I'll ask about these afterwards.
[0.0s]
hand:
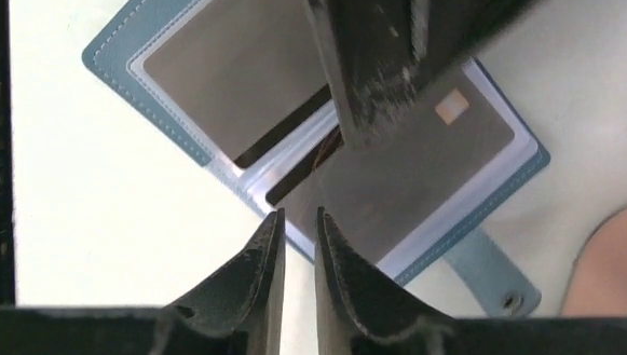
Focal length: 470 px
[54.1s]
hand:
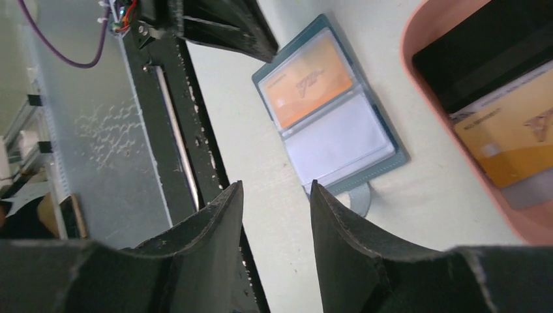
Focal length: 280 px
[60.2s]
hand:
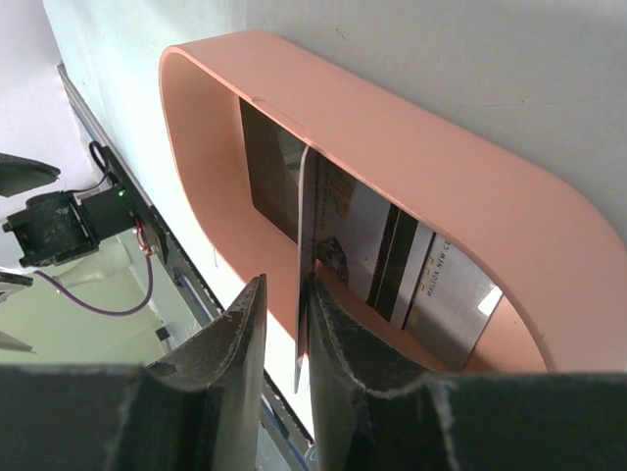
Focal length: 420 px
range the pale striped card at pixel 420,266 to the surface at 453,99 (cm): 5.8
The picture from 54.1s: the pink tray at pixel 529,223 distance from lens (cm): 18.5
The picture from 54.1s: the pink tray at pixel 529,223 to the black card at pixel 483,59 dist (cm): 11.6
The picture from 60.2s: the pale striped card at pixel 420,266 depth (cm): 15.1
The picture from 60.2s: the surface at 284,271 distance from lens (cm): 20.0
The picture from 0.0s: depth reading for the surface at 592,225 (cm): 21.8
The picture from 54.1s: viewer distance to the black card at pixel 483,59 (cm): 19.5
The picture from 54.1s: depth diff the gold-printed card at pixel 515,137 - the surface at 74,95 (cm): -38.8
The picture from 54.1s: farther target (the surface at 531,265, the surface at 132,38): surface at 132,38
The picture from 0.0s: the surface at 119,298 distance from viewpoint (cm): 19.7
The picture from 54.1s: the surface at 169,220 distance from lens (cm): 42.4
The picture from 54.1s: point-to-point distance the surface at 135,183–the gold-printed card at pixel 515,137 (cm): 49.3
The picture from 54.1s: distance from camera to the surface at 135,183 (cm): 47.0
